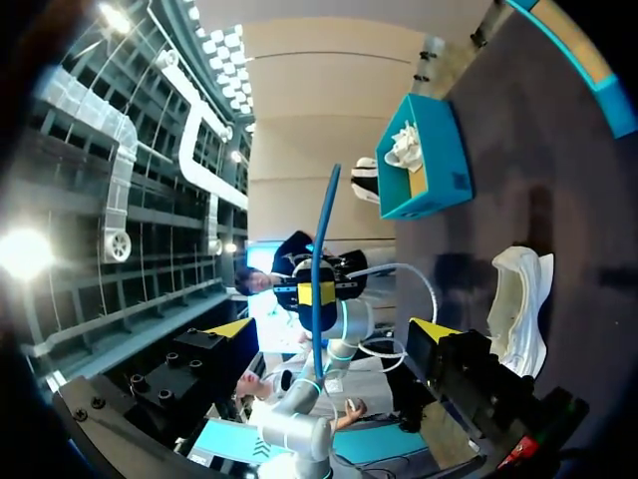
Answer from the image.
i need the depth for the spot at (350, 228)
Report lengths in feet. No need to be exact.
It's about 7 feet away.
depth of the spot at (367, 115)
Report lengths in feet. No need to be exact.
The spot at (367, 115) sits about 7 feet away.
depth check: the spot at (268, 307) beyond the spot at (196, 266)? (Y/N)
N
Is the gap between the camera and the spot at (380, 314) smaller than 10 feet? (Y/N)
Y
what depth is the spot at (267, 172) at
Report lengths in feet. No need to be exact.
7 feet, roughly.
How far off is the spot at (268, 307) from the spot at (350, 228), in feet? No need to be exact.
Looks like 4 feet.
Please report the distance between the lens and the spot at (316, 140). Report lengths in feet. No need to be exact.
7 feet.
